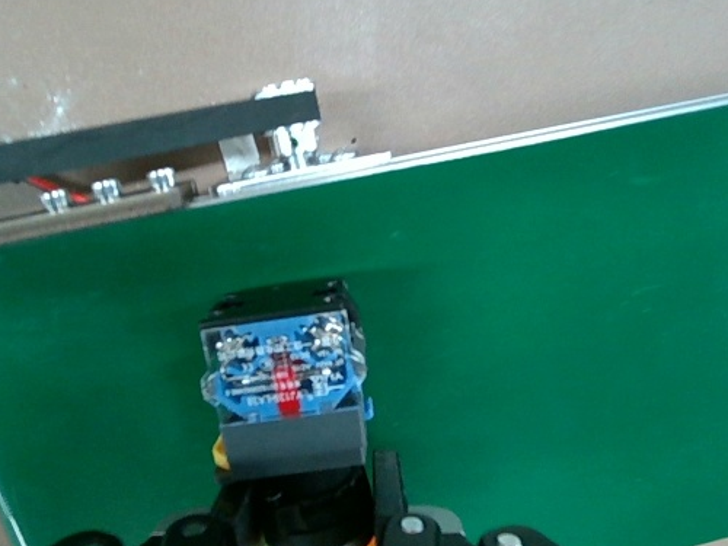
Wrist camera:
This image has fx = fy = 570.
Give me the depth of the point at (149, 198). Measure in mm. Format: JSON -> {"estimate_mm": 145}
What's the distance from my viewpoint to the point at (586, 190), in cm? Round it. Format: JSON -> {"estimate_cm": 16}
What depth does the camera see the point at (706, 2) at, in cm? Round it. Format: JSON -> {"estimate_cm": 22}
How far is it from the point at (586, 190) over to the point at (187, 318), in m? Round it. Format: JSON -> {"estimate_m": 0.12}
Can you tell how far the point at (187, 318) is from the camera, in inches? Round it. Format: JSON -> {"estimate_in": 6}
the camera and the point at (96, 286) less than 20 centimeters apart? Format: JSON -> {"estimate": true}
